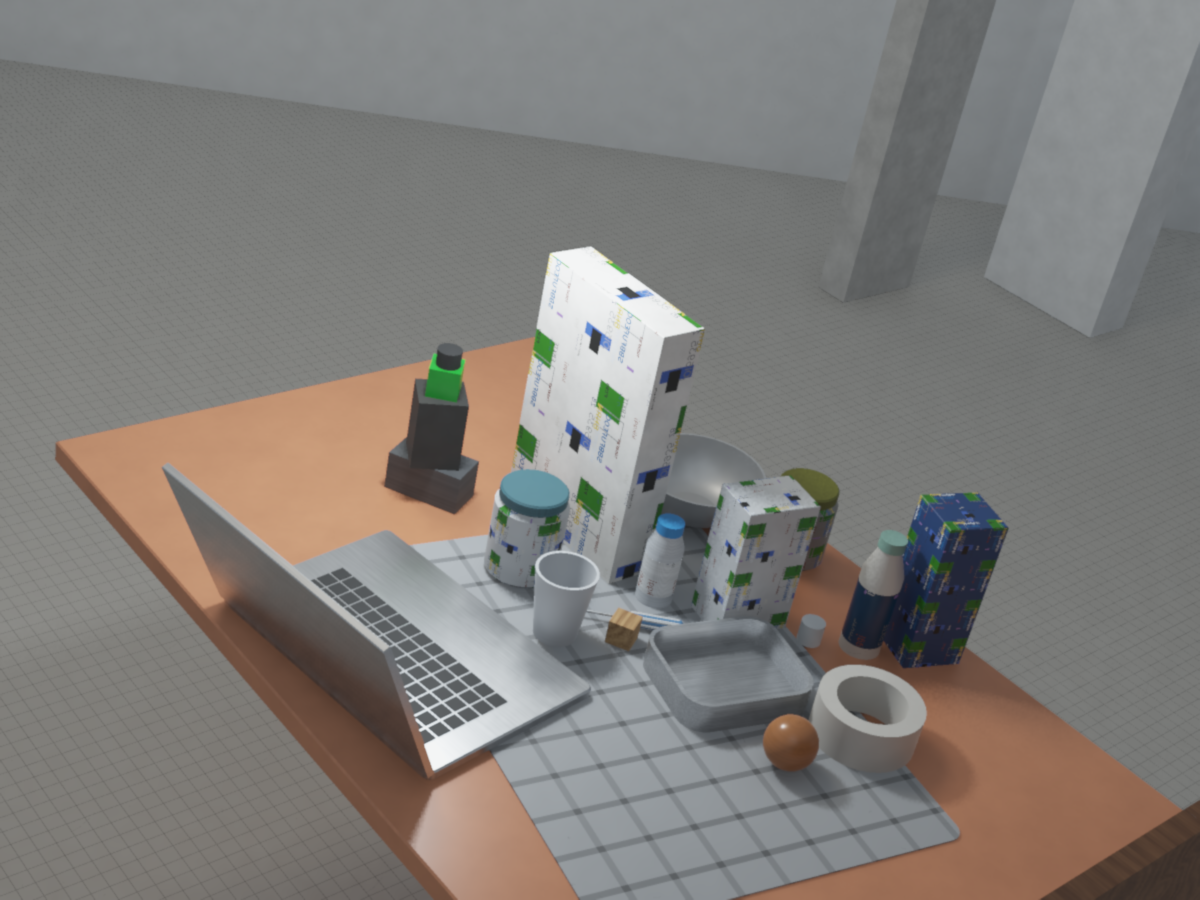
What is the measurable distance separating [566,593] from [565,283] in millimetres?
350

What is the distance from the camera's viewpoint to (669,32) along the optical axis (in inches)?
188.85

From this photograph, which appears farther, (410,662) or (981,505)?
(981,505)

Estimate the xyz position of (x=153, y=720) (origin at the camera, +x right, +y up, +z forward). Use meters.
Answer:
(-0.680, -0.412, 2.596)

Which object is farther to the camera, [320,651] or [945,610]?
[945,610]

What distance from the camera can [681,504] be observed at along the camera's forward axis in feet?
6.536

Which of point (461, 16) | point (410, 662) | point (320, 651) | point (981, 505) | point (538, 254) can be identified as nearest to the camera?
point (320, 651)

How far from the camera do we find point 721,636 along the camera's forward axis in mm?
1854

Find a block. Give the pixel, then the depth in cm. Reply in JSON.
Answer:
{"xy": [444, 382], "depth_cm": 192.3}

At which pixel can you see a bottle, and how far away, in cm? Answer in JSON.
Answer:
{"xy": [874, 598], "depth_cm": 184.9}

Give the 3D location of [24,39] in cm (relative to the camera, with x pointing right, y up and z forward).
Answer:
(-158.2, 112.9, 468.4)

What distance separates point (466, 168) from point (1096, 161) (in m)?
1.653

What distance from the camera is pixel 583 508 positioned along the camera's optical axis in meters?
1.930

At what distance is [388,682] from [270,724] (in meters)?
1.211

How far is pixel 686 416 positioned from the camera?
12.116ft

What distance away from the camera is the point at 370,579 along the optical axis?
183.1 cm

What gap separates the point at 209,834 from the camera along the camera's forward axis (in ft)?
7.940

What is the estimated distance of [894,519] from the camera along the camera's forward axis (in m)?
3.484

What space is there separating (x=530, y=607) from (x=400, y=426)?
1.254 feet
